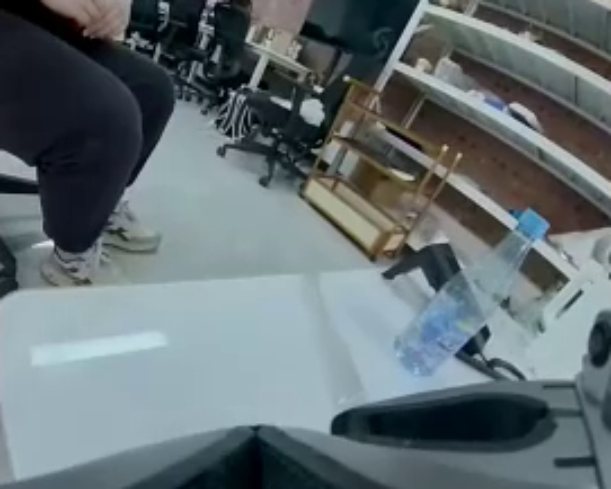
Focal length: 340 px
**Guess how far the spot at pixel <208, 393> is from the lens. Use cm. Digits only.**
24.2

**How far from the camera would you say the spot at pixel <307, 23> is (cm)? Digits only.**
272.8

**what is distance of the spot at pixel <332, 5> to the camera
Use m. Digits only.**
2.520

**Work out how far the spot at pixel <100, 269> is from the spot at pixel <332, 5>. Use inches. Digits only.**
110.8

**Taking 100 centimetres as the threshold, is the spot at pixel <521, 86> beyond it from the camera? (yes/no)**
Yes.

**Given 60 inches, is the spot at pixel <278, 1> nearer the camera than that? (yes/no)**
No.

